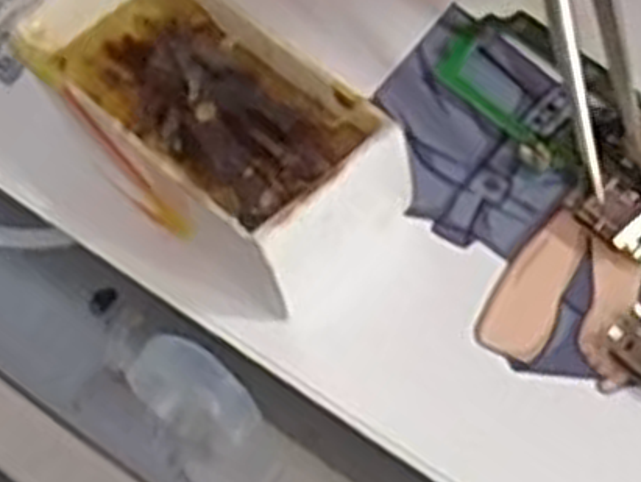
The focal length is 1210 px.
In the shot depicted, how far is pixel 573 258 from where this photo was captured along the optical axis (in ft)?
0.446

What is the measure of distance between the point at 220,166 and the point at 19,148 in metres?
0.032

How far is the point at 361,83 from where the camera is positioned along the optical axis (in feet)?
0.507

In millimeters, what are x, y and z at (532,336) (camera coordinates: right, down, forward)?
(23, 10, 132)

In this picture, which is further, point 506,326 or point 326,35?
point 326,35

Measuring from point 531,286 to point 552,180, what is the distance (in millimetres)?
14

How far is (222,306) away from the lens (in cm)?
14.0

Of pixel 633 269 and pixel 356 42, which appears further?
pixel 356 42

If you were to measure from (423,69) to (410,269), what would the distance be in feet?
0.096

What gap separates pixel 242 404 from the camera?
138 mm

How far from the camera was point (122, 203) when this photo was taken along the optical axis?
0.491 ft

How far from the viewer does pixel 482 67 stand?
0.152 meters

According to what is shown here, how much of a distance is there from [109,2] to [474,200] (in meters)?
0.051

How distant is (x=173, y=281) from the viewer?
14.3 cm

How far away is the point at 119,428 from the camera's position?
0.493 ft

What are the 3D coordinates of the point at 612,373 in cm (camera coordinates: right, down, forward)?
(3.1, 1.4, 12.8)

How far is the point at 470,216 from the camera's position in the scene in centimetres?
14.2

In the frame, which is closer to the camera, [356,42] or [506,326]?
[506,326]

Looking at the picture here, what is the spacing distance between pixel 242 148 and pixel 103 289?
1.24 inches

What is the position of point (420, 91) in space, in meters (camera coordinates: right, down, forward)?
(0.013, -0.019, 0.152)
